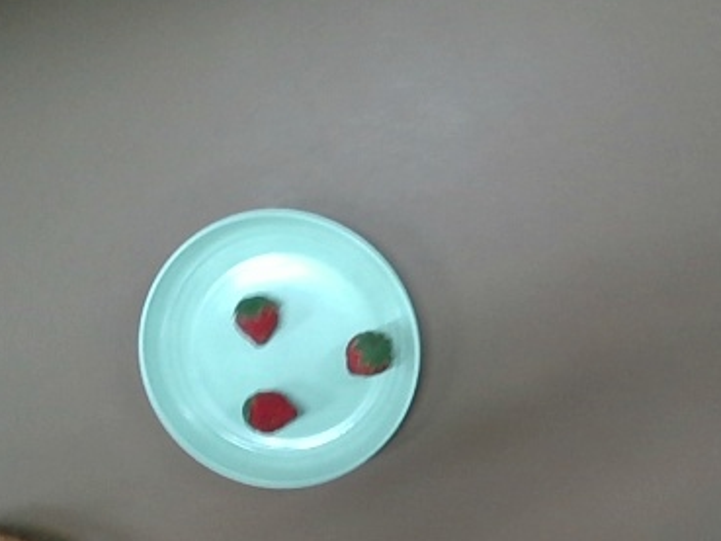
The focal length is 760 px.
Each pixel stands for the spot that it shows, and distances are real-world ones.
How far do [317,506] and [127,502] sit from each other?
14.4 cm

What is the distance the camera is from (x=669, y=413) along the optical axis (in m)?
0.537

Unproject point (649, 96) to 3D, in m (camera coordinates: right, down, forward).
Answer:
(0.204, -0.122, 0.531)

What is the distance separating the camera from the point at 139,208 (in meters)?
0.564

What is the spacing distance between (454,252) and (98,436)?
0.299 metres

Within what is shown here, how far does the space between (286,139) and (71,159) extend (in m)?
0.155

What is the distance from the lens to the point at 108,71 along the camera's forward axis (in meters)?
0.562

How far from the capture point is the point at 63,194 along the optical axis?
1.863 ft

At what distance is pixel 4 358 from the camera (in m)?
0.577

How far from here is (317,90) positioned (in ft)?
1.805

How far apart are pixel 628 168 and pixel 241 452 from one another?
0.346m

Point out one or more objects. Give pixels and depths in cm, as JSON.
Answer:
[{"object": "plate", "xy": [204, 393], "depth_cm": 55.7}]

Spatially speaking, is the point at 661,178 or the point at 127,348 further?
the point at 127,348

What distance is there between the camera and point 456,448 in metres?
0.552

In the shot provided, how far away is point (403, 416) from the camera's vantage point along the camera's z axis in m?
0.533

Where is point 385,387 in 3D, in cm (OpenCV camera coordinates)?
(1.9, 8.5, 54.5)
